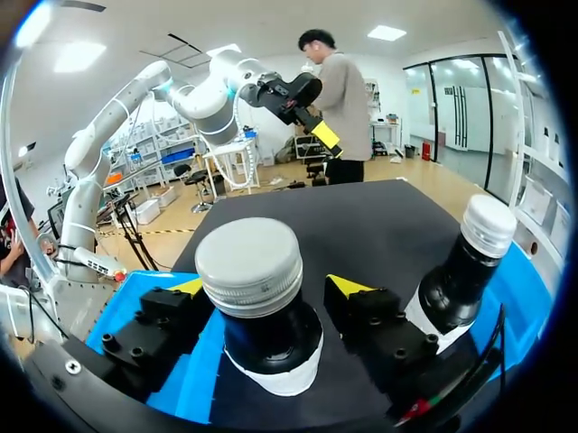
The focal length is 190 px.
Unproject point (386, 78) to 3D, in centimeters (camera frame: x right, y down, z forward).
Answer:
(257.7, -319.6, 319.5)

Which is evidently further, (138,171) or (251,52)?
(251,52)

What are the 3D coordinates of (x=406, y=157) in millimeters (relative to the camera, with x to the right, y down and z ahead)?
(2854, -1197, 3434)

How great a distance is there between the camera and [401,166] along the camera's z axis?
2978mm

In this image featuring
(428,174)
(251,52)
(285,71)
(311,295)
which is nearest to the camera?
(311,295)

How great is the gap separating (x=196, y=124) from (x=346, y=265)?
1.410 ft

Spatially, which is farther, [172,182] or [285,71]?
[172,182]

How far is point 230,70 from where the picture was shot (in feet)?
1.06

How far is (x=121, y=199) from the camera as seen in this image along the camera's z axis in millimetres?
874

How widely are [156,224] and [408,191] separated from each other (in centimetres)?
269.2

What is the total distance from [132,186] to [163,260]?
3.86 meters

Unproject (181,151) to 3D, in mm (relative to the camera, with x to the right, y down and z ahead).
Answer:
(-2297, -1421, 3944)

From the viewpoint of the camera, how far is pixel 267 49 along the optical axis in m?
2.81

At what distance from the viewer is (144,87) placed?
1.369ft

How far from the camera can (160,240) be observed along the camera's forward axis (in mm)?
1842

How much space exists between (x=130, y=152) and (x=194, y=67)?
218.2 cm

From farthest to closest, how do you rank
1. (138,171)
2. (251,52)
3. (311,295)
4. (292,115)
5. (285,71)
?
1. (285,71)
2. (251,52)
3. (138,171)
4. (292,115)
5. (311,295)

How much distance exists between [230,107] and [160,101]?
399 millimetres

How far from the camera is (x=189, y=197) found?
2887 mm

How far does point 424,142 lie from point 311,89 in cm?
443.4

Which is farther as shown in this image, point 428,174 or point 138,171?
point 428,174

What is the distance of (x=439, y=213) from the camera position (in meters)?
0.37

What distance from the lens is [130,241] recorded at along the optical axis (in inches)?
43.12
